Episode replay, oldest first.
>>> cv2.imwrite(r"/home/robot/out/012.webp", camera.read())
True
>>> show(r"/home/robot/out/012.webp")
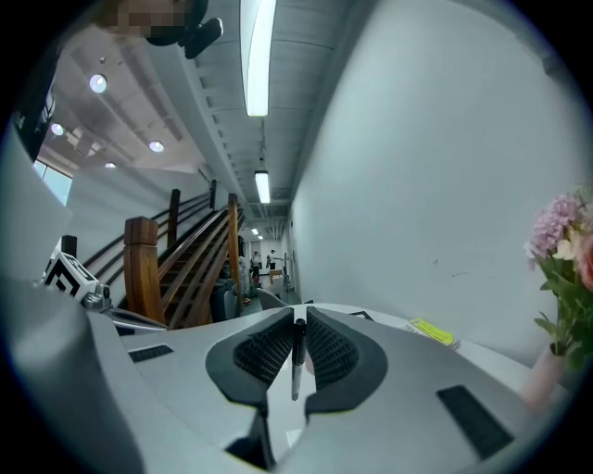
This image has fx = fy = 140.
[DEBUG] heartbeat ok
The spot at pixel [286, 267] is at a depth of 4259 millimeters.
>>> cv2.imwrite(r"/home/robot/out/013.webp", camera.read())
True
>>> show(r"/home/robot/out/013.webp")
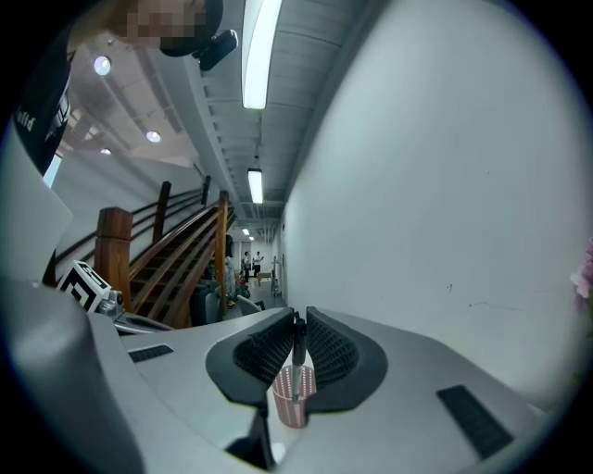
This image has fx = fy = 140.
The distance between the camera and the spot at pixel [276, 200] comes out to 3414 millimeters.
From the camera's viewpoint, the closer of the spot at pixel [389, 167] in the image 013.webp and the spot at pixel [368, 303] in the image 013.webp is the spot at pixel [389, 167] in the image 013.webp.
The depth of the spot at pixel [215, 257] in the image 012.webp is 2098 millimeters.
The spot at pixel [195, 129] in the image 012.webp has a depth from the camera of 1090 millimeters.
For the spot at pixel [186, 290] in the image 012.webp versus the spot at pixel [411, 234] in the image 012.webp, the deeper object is the spot at pixel [186, 290] in the image 012.webp.
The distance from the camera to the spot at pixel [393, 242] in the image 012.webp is 503 millimeters.
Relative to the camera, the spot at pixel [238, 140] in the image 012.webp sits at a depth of 1643 millimeters.
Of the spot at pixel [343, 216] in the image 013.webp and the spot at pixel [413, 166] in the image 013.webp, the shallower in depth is the spot at pixel [413, 166] in the image 013.webp.
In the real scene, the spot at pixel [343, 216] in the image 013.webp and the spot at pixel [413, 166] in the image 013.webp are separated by 462 millimeters, point to point.
